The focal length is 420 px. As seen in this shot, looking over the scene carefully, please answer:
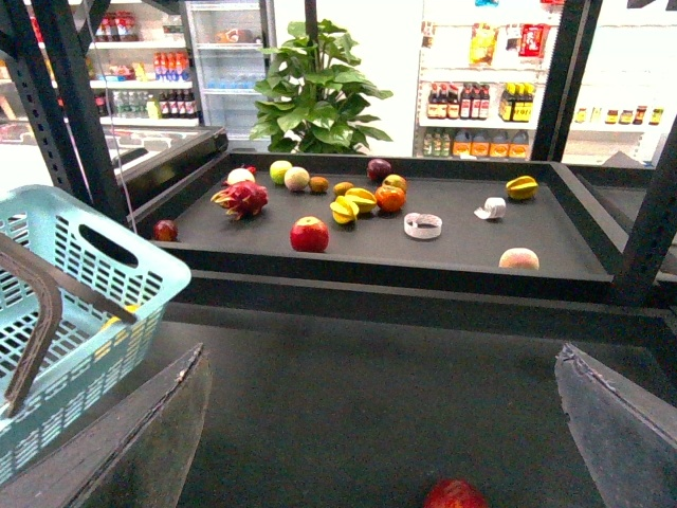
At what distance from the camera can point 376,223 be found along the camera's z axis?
1116 mm

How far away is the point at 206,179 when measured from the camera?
54.08 inches

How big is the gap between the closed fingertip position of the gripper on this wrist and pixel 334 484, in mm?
494

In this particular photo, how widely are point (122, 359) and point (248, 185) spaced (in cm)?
78.0

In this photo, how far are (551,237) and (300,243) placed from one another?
61.1cm

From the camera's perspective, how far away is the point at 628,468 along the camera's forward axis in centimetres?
7.6

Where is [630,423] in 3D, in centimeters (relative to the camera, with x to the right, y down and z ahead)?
(5.2, 2.9, 7.4)

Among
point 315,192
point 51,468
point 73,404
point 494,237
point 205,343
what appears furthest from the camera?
point 315,192

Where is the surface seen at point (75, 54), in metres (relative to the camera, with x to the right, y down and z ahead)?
(-0.478, -0.371, 0.756)

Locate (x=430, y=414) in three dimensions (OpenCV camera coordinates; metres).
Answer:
(0.132, 0.225, 0.608)

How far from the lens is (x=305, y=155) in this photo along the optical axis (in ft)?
4.776

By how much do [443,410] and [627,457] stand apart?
22.70 inches

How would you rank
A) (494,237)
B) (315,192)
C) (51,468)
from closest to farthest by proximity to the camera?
(51,468) → (494,237) → (315,192)

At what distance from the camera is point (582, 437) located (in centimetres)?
8.8

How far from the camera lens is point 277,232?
3.618 feet

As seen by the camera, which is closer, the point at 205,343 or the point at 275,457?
the point at 275,457

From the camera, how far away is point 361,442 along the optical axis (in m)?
0.571

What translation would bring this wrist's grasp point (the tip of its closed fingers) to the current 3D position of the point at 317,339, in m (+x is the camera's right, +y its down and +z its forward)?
(-0.046, 0.120, 0.649)

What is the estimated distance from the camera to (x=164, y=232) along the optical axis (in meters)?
1.071

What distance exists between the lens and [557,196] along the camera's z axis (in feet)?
3.995

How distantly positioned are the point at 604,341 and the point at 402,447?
420 millimetres

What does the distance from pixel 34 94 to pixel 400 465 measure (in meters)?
0.852

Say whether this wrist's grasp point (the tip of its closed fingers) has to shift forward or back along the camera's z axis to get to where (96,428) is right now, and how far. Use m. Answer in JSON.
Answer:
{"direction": "back", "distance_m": 0.027}

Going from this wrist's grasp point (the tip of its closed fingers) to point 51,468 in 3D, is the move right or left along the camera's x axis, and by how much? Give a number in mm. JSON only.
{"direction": "left", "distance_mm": 52}

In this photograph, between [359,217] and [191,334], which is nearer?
[191,334]

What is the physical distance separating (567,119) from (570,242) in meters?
0.773
